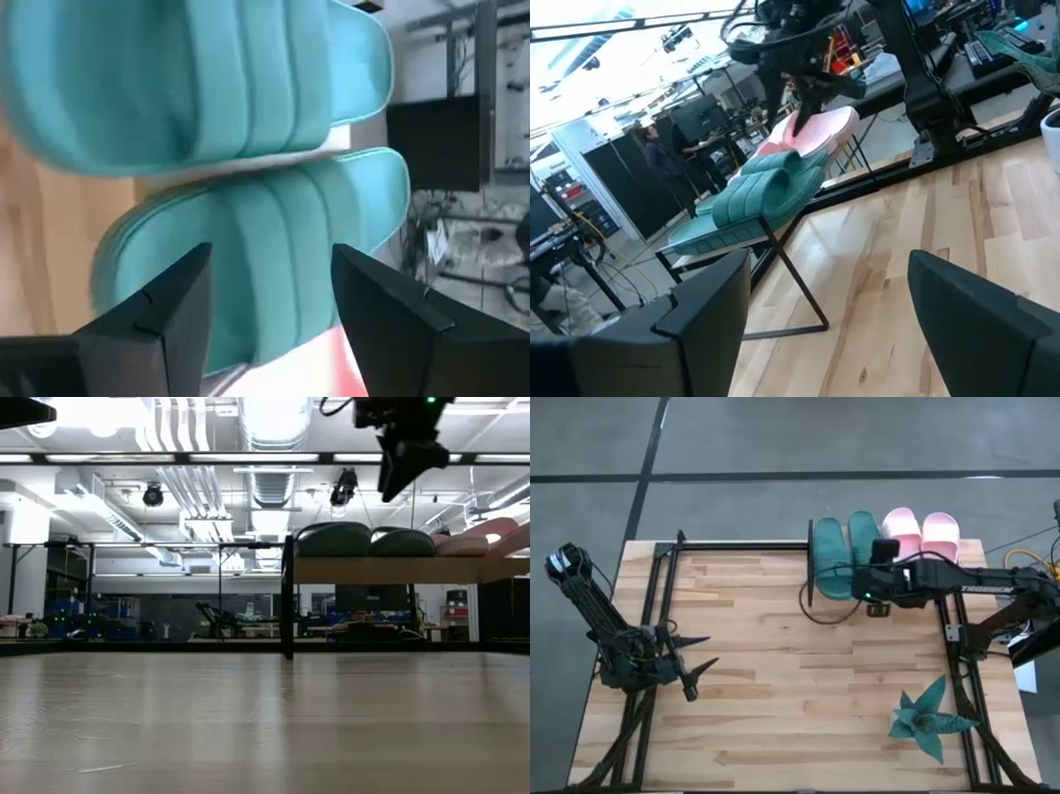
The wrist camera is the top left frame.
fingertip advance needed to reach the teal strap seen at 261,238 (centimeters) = 5.0
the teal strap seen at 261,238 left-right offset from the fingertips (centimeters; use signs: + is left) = +0.5
